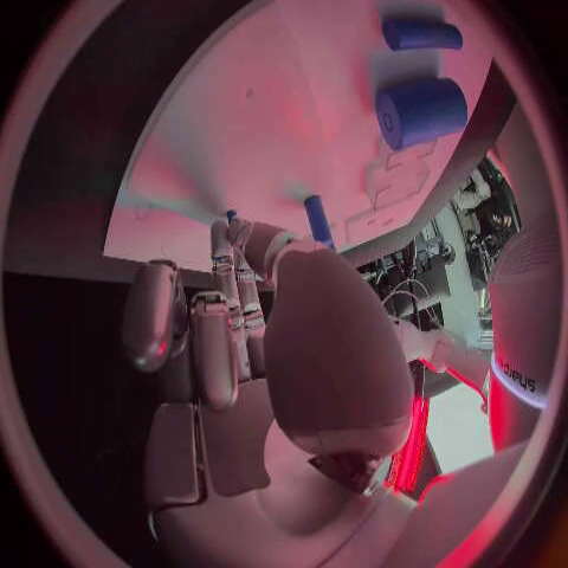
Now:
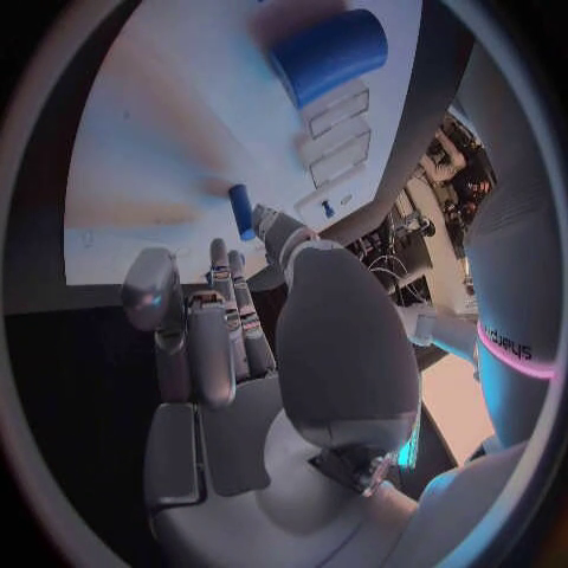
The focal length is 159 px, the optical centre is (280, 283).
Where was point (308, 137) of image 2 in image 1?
[380, 167]
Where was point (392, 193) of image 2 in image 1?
[424, 219]
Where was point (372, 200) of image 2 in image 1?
[407, 224]
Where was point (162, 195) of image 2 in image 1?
[243, 188]
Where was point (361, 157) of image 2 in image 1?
[414, 190]
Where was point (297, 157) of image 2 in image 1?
[364, 181]
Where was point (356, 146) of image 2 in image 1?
[414, 181]
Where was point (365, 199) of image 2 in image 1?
[402, 222]
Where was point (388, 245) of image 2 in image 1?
[412, 267]
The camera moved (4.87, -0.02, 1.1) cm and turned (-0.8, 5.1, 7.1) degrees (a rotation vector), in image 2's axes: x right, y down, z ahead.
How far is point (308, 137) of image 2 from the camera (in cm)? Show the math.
Match in image 1: (380, 167)
Lens distortion: too large to triangulate
Estimated depth ≈ 11.8 cm
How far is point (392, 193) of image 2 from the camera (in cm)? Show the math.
Match in image 1: (424, 219)
Lens distortion: too large to triangulate
Estimated depth ≈ 32.9 cm
